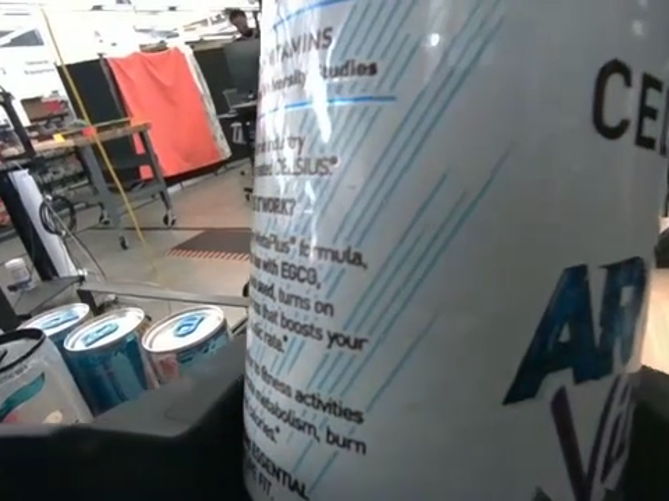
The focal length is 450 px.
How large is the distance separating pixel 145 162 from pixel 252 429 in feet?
16.787

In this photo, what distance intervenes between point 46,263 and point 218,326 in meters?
3.576

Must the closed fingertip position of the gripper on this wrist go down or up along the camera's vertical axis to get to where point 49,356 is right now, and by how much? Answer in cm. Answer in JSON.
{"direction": "down", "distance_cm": 4.1}

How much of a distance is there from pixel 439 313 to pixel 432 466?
0.060ft

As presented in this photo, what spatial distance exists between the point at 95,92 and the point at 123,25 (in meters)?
0.953

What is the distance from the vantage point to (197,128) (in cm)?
514.6

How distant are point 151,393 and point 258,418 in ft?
0.054

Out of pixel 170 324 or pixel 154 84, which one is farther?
pixel 154 84

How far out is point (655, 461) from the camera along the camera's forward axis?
60 millimetres

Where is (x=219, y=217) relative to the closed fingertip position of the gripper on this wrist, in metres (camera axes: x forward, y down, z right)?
(4.205, -0.326, -1.085)

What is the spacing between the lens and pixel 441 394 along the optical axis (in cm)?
5.2

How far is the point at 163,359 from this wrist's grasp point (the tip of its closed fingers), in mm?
213

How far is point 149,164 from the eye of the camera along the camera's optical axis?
4.757 metres

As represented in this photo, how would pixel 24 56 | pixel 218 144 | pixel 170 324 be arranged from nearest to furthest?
1. pixel 170 324
2. pixel 24 56
3. pixel 218 144

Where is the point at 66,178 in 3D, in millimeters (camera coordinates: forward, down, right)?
(4449, -682, -2541)

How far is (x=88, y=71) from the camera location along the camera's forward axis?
14.408 feet

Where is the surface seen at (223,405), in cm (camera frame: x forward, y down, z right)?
(6.8, 2.3, -1.6)

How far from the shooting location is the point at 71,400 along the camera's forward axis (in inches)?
10.94

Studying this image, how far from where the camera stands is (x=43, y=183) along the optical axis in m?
3.344

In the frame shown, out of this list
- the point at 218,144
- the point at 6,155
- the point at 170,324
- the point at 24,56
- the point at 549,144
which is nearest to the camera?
the point at 549,144

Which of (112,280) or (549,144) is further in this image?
(112,280)

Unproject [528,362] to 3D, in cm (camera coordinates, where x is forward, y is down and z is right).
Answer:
(5.1, 1.3, 2.3)

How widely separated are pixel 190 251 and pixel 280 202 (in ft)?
12.473

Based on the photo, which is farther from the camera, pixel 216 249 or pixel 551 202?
pixel 216 249

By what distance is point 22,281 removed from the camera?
324.0cm

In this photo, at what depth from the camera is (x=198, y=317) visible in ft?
1.004

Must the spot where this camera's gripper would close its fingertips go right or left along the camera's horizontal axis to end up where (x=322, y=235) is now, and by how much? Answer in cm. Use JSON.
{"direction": "left", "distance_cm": 1.9}
